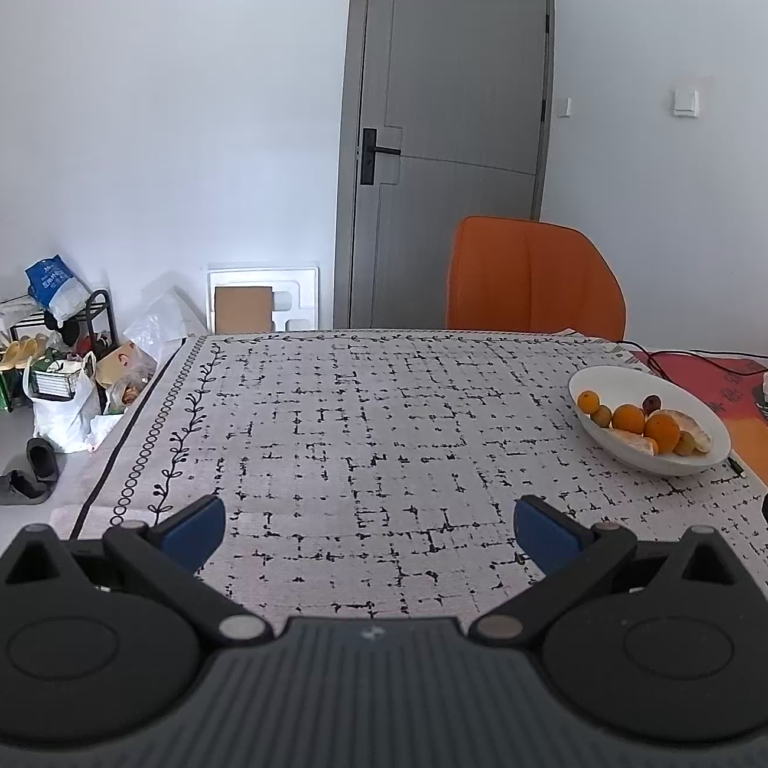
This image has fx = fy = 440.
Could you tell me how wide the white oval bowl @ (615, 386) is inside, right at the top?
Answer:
7.6 inches.
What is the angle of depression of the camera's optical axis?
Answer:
29°.
